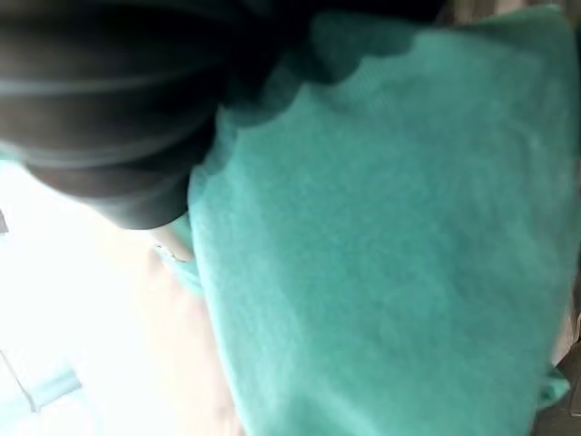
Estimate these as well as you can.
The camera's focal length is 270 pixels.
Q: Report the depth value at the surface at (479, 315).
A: I'd say 0.078 meters.
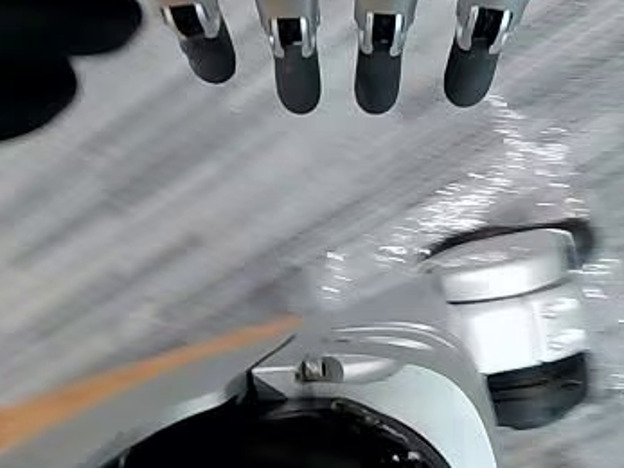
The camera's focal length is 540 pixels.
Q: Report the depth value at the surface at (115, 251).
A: I'd say 0.892 meters.
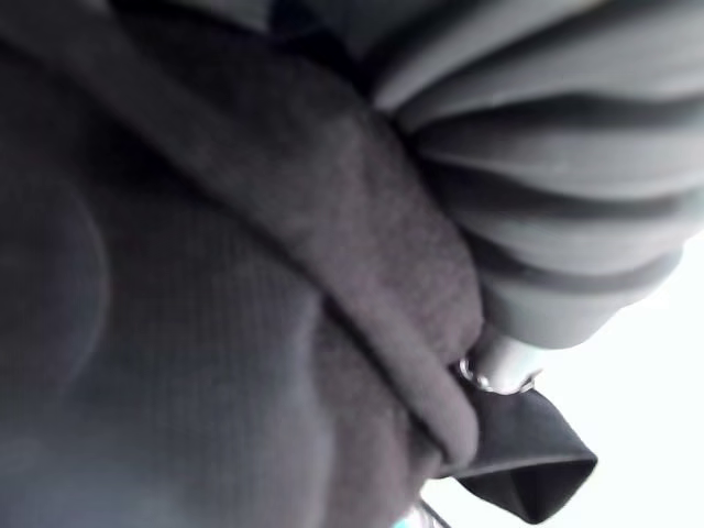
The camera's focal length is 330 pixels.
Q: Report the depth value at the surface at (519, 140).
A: I'd say 0.062 meters.
